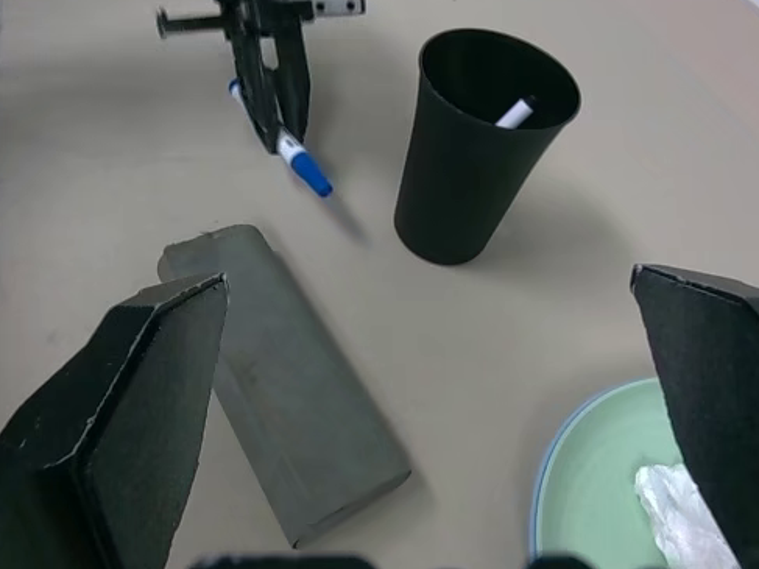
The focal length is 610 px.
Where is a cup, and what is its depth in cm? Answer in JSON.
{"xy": [476, 150], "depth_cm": 29.5}
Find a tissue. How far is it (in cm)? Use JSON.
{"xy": [680, 515], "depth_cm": 27.1}
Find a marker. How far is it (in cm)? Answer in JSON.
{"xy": [516, 111], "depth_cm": 31.0}
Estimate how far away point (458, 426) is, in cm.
29.1
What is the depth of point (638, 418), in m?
0.299
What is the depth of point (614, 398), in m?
0.295
